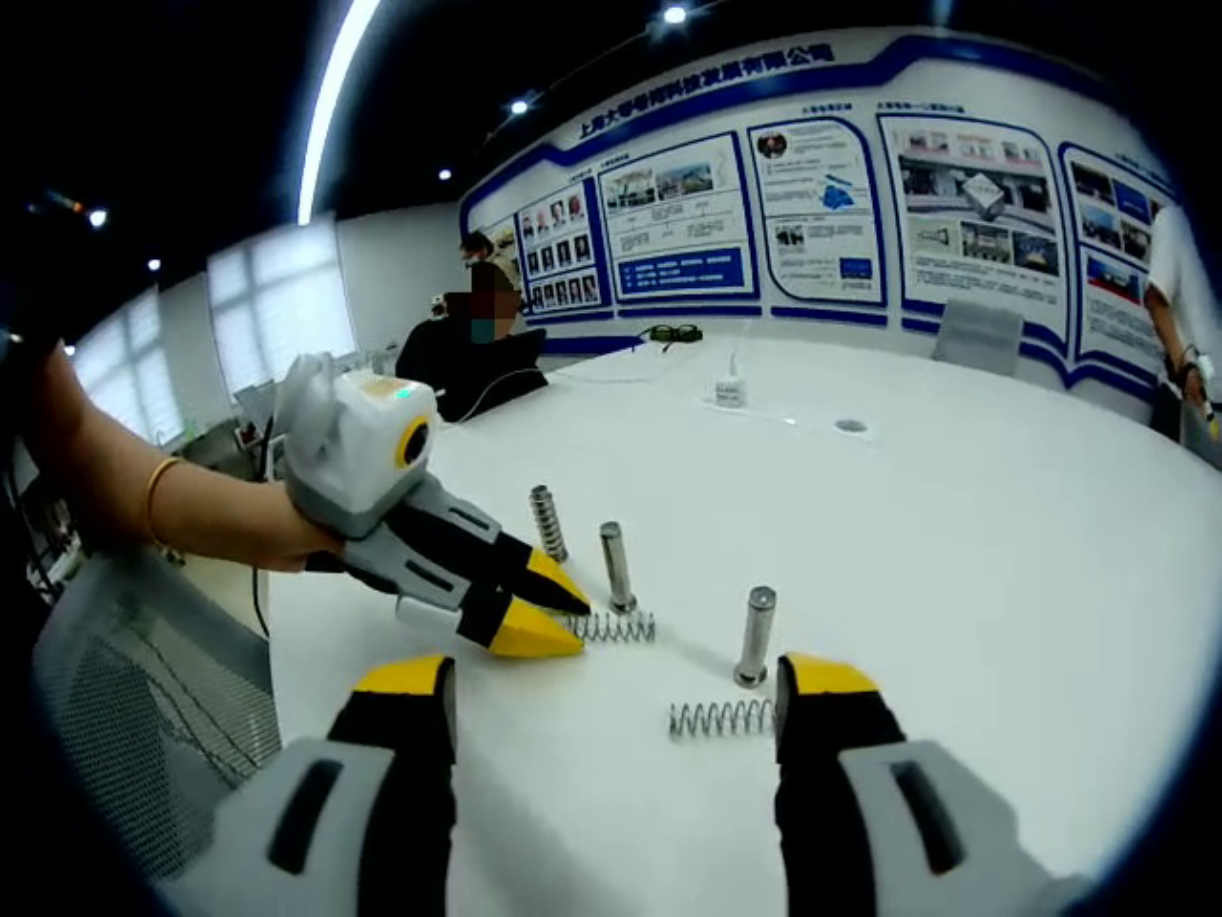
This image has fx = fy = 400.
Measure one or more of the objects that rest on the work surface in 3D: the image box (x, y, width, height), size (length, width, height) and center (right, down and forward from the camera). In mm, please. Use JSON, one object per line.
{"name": "silver metal pin", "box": [733, 585, 42, 103], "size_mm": [14, 8, 58], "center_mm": [65, 82, 157]}

